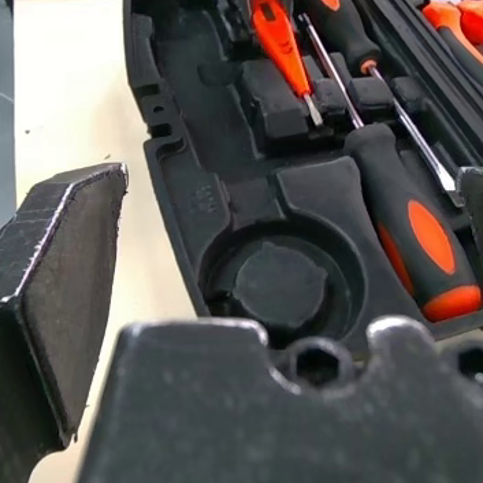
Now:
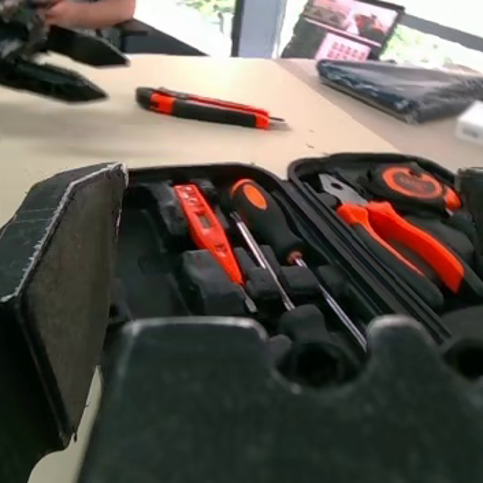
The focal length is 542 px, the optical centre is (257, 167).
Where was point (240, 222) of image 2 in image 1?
[308, 26]
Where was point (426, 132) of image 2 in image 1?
out of view
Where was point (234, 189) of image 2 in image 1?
out of view
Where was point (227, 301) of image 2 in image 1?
[289, 119]
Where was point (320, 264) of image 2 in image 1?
[397, 75]
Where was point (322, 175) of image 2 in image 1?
out of view
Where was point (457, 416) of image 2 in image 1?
on the gripper
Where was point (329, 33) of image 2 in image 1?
out of view
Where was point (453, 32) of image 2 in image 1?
out of view
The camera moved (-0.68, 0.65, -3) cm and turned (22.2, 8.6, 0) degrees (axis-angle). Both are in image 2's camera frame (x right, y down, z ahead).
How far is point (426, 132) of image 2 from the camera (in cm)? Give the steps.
Match in image 1: out of view, so can't triangulate
Depth ≈ 61.2 cm
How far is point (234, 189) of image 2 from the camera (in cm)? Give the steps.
Match in image 1: out of view, so can't triangulate
Depth ≈ 37.0 cm
